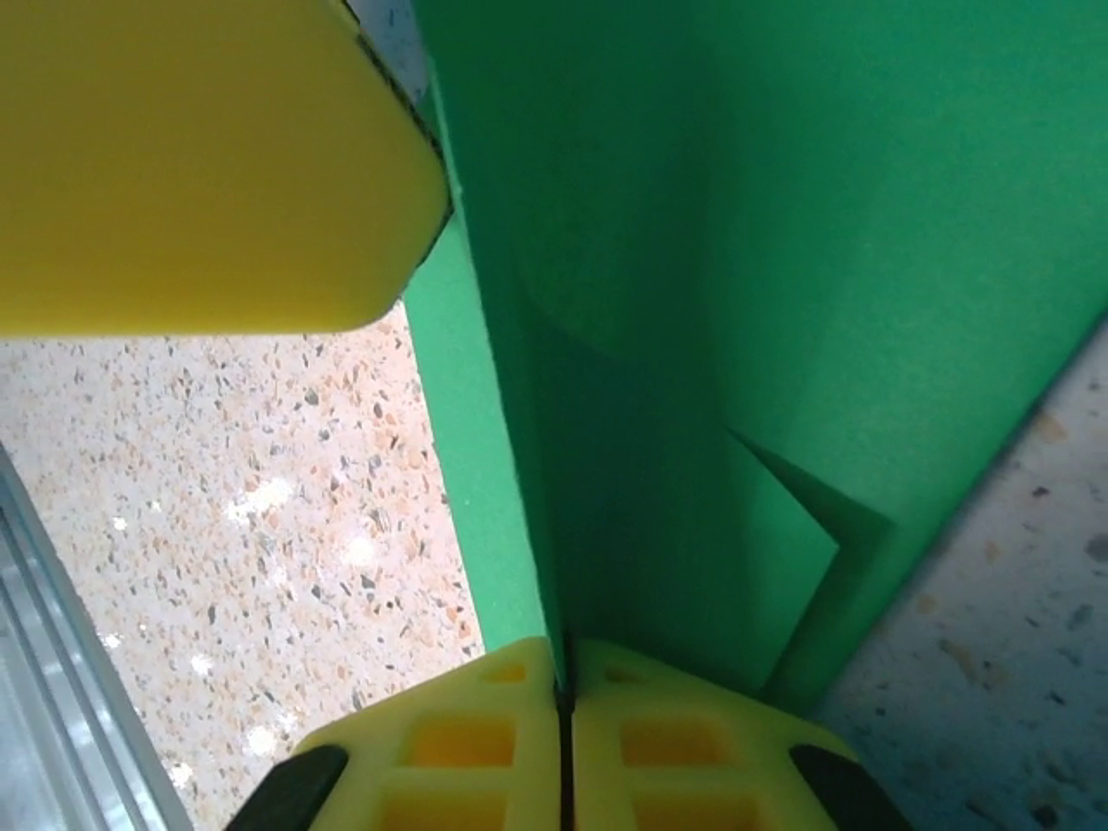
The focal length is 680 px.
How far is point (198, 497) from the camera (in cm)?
16.8
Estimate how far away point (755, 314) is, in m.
0.076
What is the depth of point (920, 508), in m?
0.068
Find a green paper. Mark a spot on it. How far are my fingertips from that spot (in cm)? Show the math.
Where the fingertips would meet: at (566, 674), depth: about 9.3 cm
Green paper: at (779, 260), depth: about 7.4 cm
Ahead = object depth - fingertip depth = 7.4 - 9.3 = -1.9 cm
Right of the fingertips: about 2.3 cm
Down from the fingertips: about -5.2 cm
Straight-line distance = sqrt(ahead^2 + right^2 + down^2) = sqrt((-1.9)^2 + 2.3^2 + (-5.2)^2) = 6.0 cm
